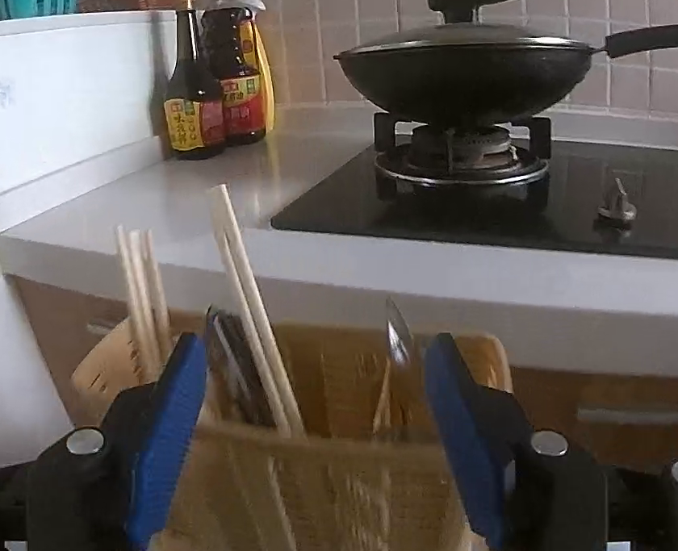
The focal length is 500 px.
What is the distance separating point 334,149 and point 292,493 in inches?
23.79

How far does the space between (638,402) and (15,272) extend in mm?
634

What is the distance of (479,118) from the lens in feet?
1.60

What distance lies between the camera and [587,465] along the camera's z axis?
0.249ft

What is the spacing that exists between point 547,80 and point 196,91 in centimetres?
50.5

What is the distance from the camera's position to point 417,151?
0.58 meters

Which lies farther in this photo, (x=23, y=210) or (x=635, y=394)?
(x=23, y=210)

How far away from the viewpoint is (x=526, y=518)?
0.237 feet

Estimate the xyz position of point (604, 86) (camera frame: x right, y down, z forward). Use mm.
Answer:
(454, -306, 706)

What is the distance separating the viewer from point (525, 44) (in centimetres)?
39.8

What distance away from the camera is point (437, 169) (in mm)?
540

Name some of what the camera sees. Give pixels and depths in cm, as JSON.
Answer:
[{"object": "basket", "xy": [345, 502], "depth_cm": 18.2}, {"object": "lidded black wok", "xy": [462, 70], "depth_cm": 42.6}, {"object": "gas hob", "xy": [604, 219], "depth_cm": 40.2}, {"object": "metal utensil", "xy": [395, 340], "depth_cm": 21.6}, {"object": "leaning chopsticks", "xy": [252, 300], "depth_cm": 23.5}]

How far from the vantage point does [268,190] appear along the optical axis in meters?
0.55

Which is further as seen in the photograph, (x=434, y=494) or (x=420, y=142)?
(x=420, y=142)

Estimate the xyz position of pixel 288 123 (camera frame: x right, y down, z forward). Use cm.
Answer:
(-9.5, -28.9, 90.8)

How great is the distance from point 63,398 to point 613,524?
70.6 cm

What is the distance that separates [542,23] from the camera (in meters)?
0.69

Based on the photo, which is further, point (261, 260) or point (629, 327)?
point (261, 260)
